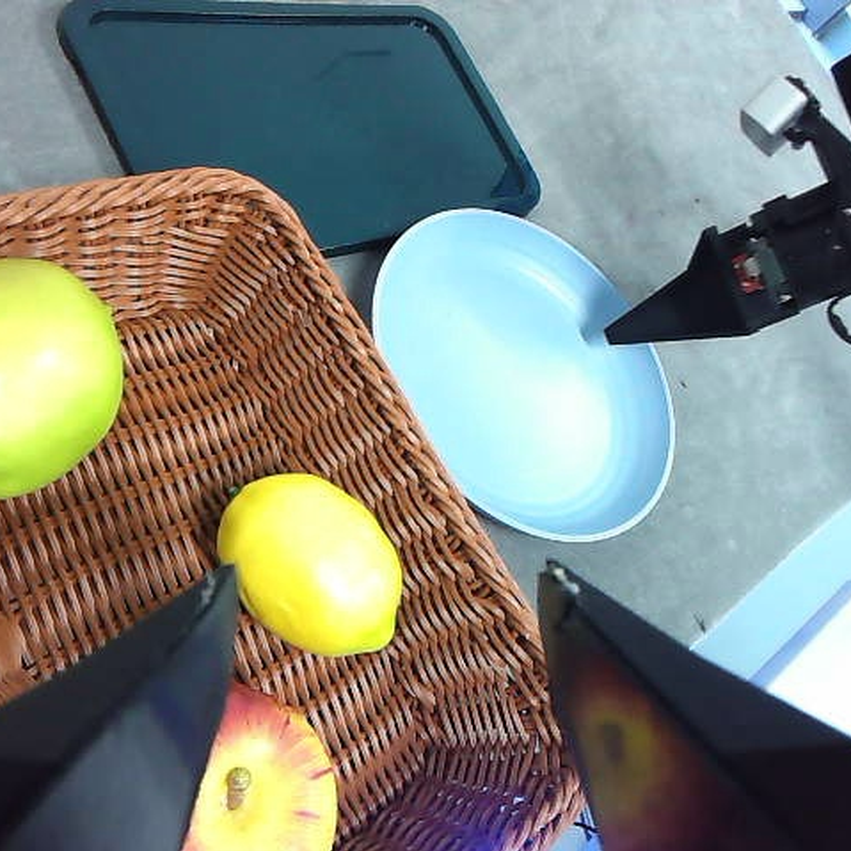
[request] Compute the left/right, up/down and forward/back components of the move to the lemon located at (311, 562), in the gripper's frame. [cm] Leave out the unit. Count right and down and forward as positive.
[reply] (-2.7, 7.2, 13.4)
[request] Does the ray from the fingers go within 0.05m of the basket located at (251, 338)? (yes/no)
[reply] No
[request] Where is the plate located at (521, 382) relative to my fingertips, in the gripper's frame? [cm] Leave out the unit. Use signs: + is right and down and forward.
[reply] (7.6, 6.7, 33.0)
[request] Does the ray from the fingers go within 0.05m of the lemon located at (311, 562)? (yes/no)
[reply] No
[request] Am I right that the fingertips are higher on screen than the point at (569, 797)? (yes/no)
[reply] Yes
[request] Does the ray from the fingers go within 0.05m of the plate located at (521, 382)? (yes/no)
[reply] No
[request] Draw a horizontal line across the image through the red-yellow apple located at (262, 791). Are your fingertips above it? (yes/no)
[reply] Yes
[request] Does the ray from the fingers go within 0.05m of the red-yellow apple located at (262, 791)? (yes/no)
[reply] No
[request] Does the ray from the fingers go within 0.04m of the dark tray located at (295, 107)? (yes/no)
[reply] No
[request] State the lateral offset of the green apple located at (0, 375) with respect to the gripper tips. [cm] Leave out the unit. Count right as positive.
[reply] -11.8
